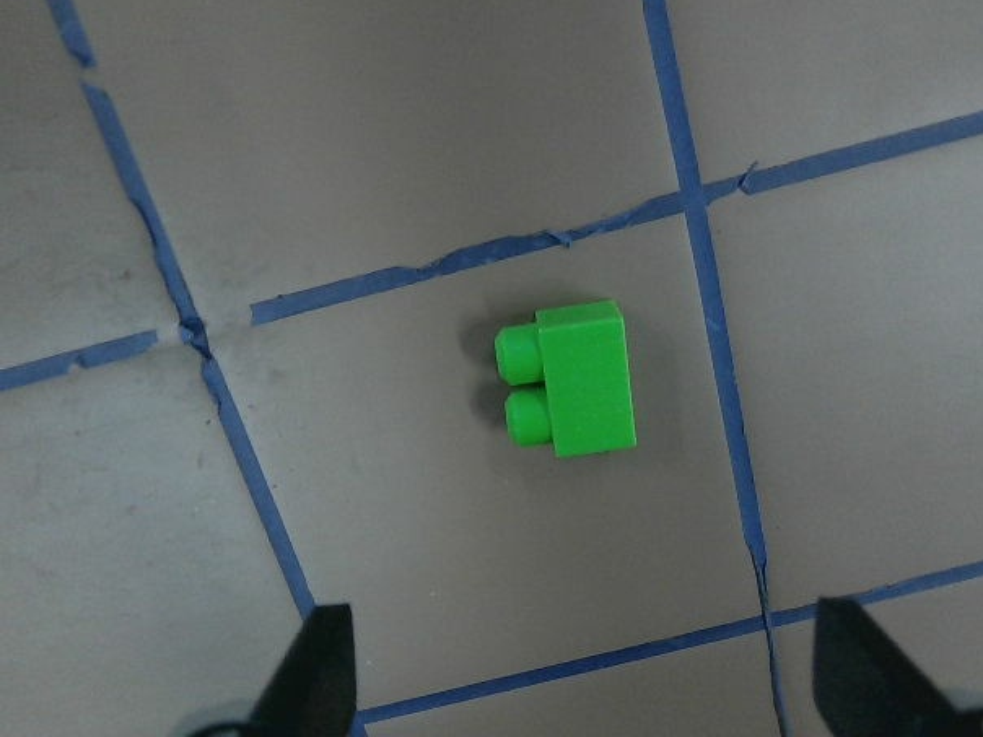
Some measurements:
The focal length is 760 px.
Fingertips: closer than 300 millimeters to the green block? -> yes
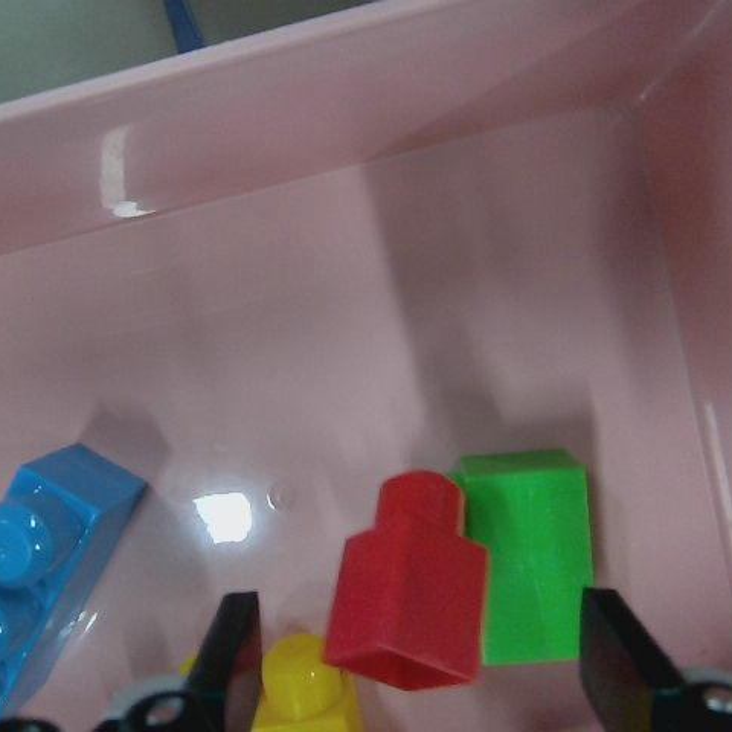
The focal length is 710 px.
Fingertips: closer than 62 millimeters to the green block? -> no
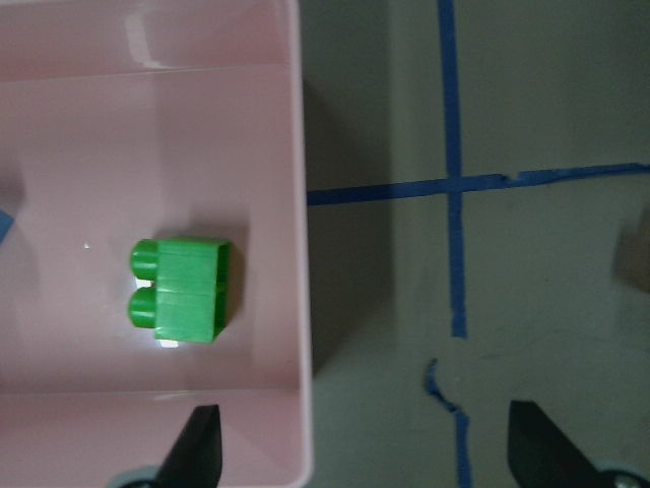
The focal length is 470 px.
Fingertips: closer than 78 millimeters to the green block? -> no
